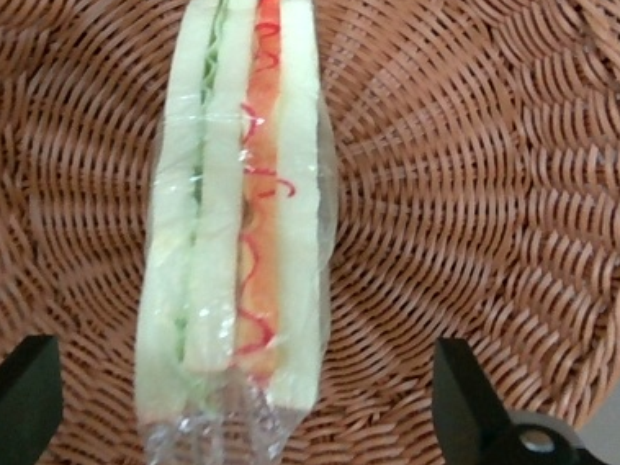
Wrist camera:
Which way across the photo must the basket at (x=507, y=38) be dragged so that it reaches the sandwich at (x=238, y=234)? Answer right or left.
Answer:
left
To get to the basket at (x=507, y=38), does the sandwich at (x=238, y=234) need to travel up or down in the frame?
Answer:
up
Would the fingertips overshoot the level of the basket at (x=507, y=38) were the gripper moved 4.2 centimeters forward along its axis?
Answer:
No.
